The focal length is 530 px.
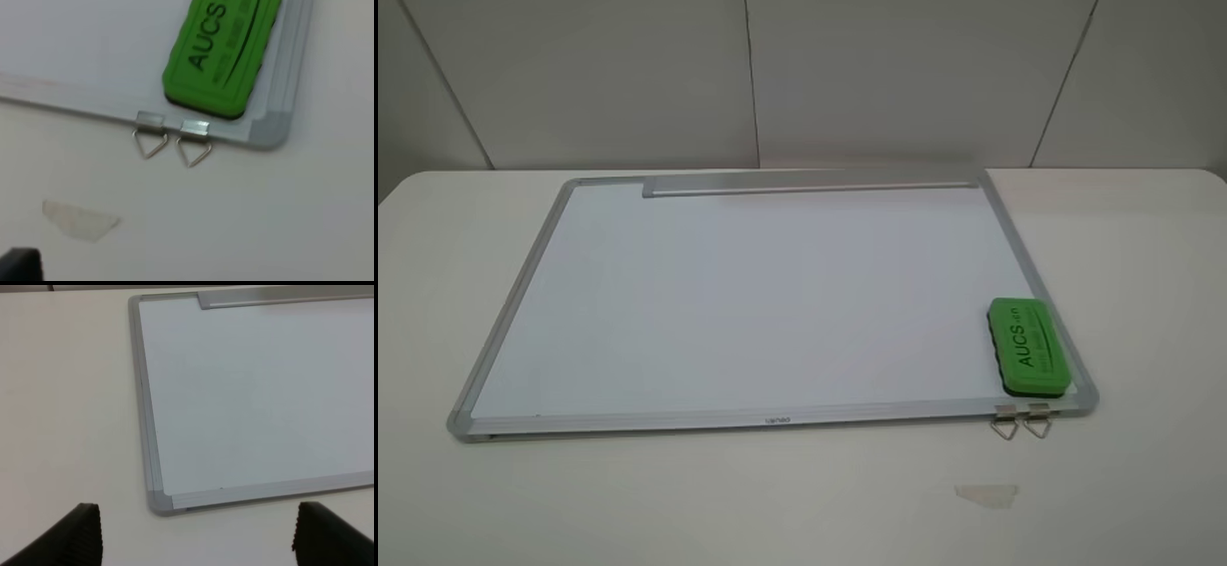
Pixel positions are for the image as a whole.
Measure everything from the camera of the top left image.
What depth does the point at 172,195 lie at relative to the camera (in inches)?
14.07

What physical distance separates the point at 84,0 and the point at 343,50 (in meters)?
0.194

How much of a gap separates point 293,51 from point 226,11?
56mm

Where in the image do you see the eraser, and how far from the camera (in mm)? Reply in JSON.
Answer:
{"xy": [226, 37], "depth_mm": 363}

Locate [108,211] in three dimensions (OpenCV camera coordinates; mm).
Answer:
(-52, 47, 357)

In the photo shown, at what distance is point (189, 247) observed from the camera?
0.347 meters

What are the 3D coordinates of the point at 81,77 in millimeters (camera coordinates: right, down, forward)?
(-75, -45, 385)

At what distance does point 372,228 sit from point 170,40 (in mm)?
191

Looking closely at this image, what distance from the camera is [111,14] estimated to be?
0.399 metres

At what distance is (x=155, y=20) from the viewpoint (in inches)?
15.56

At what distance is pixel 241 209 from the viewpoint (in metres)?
0.352

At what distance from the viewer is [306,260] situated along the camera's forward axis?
340 millimetres

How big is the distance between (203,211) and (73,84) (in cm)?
12.9

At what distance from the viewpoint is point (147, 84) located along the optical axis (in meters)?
0.380

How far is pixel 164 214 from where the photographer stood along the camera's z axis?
35.4cm
